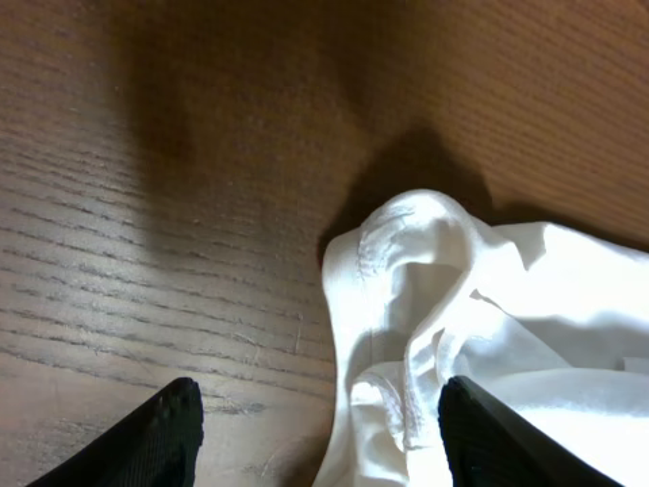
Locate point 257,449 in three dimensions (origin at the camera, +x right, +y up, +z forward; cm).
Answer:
(-2.7, -8.4, 17.7)

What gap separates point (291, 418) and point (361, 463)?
3.6 cm

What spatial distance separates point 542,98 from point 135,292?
0.162 meters

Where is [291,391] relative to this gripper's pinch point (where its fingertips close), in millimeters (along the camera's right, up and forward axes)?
(-12, -24, 78)

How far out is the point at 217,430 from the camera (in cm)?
16.9

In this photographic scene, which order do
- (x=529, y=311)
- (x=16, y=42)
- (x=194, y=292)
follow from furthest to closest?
(x=529, y=311), (x=194, y=292), (x=16, y=42)

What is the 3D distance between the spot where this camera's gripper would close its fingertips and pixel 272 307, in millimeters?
68

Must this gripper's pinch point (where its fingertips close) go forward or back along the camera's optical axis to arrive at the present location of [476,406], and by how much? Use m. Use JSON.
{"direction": "back", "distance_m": 0.018}

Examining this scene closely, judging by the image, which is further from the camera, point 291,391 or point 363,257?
point 291,391

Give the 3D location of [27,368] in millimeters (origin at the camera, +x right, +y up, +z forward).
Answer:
(-97, -41, 142)

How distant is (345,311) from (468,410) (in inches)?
3.12

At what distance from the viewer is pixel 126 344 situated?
149mm

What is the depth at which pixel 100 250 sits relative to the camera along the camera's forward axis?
0.450ft

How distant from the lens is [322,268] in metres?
0.158

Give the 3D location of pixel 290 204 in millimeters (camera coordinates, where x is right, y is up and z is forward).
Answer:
(-12, 13, 150)

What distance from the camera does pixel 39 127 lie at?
0.402ft

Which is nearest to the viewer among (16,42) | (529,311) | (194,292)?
(16,42)

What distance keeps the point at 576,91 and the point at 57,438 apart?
0.229 m

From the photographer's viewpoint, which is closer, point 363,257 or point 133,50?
point 133,50

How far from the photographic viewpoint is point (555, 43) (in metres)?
0.159

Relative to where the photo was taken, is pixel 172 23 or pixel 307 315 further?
pixel 307 315

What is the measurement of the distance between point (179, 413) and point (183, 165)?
0.264 ft

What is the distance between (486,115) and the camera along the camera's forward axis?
160mm

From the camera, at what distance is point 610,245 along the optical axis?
178 mm

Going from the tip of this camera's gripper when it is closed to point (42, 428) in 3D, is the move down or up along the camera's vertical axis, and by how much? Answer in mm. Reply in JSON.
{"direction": "down", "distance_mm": 30}

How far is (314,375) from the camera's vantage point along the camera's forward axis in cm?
17.4

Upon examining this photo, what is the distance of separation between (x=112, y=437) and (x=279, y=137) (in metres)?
0.101
